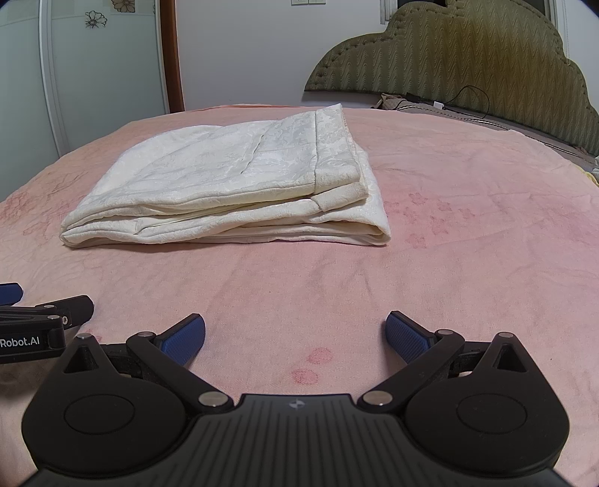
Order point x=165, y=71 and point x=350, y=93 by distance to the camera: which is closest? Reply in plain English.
Closer: point x=165, y=71

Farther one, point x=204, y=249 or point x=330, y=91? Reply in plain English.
Point x=330, y=91, it's more distant.

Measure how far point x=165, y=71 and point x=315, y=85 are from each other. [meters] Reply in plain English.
Approximately 0.814 m.

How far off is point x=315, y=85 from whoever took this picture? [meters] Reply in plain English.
Somewhere near 1.324 m.

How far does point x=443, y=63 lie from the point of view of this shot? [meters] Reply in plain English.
Around 1.063 m.

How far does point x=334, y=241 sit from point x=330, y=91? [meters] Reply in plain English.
Roughly 1.420 m.

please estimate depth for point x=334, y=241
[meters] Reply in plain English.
Close to 0.248 m.

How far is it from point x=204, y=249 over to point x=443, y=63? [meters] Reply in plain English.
Best guess: 1.554 m.

